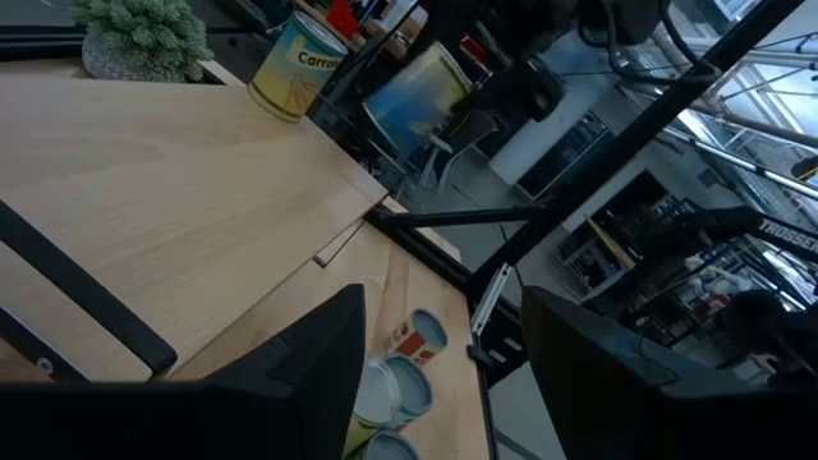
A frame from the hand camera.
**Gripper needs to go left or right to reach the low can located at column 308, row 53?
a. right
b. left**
b

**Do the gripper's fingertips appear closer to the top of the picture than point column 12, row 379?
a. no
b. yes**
b

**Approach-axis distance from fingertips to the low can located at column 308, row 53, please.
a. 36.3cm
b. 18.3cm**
a

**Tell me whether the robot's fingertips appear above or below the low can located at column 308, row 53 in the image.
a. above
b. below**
b

